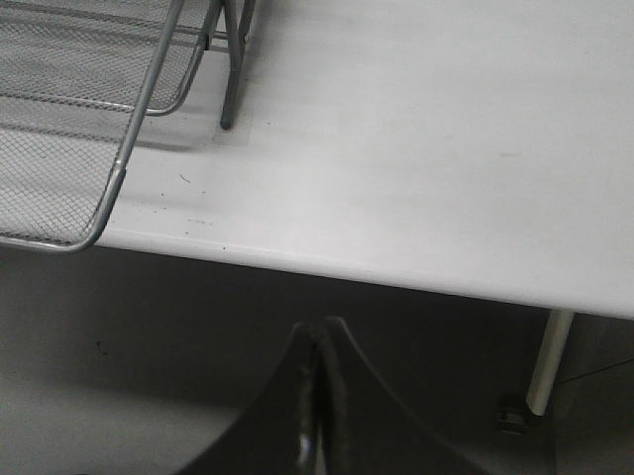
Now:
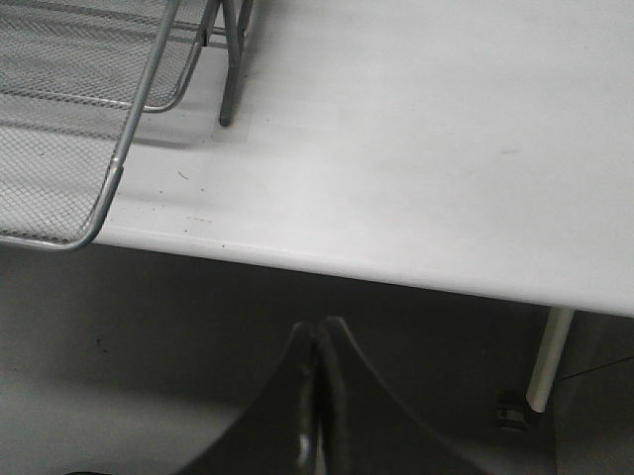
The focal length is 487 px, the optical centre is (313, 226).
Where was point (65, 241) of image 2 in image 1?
[68, 243]
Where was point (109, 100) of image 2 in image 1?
[112, 103]
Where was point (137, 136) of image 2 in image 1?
[139, 138]
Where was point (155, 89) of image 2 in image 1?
[156, 92]
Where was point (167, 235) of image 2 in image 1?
[169, 237]
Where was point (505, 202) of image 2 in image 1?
[504, 205]
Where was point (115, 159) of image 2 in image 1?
[118, 162]
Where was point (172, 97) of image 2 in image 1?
[174, 100]
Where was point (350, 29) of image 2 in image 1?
[350, 33]
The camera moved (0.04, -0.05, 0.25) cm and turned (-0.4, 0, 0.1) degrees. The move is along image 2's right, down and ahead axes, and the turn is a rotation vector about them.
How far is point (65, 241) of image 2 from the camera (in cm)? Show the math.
Match in image 1: (68, 243)
Lens distortion: small
With the camera's turn undone = (68, 243) rotated by (0.4, 0, -0.1) degrees = (68, 240)
Disparity in x = 68 - 65 = 3 px, too small to triangulate
Depth ≈ 26.6 cm
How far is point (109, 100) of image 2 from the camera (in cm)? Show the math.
Match in image 1: (112, 103)
Lens distortion: small
With the camera's turn undone = (112, 103) rotated by (0.4, 0, -0.1) degrees = (111, 100)
Disparity in x = 111 - 109 = 2 px, too small to triangulate
Depth ≈ 37.5 cm
